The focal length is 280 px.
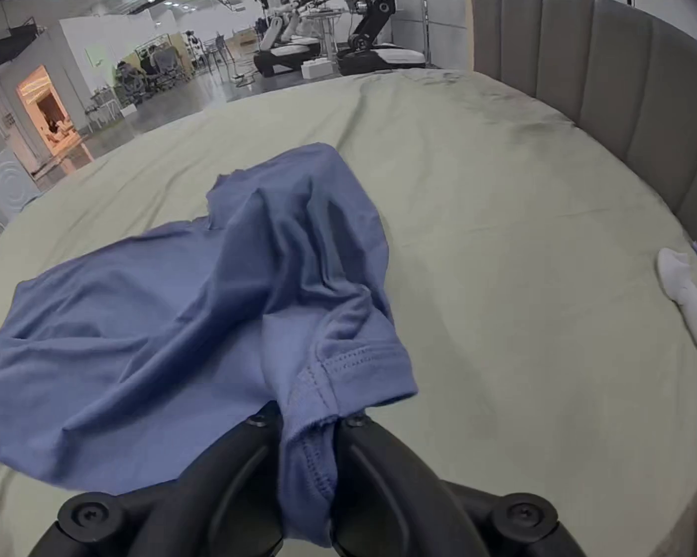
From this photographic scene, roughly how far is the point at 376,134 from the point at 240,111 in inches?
16.95

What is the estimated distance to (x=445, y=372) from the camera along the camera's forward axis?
19.1 cm

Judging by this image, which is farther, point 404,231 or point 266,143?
point 266,143

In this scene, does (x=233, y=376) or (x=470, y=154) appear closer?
(x=233, y=376)

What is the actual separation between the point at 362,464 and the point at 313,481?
2.3cm

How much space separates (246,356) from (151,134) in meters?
0.901

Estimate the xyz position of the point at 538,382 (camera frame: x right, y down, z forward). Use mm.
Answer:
(148, 76, 177)

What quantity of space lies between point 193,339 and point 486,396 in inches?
8.43

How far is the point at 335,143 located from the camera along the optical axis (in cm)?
41.0

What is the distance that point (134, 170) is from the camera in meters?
0.487

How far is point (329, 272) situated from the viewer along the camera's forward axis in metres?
0.193

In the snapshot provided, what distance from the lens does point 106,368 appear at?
171 mm

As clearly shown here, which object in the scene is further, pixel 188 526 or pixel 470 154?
pixel 470 154

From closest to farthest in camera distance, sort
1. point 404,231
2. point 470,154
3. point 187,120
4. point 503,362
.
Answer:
point 503,362
point 404,231
point 470,154
point 187,120

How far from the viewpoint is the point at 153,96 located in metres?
4.351

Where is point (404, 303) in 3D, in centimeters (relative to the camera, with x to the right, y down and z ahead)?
(4.6, 2.0, 22.9)

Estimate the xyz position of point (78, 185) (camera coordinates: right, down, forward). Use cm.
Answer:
(-78.8, -29.7, 54.3)

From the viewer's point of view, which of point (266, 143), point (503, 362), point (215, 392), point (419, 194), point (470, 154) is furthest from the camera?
point (266, 143)

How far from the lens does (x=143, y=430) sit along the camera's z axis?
0.474ft

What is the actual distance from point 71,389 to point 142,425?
10.2 cm

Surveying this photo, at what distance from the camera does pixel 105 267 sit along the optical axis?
0.253 m

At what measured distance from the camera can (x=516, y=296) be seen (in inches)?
8.86

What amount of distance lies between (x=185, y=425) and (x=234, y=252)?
5.06 inches
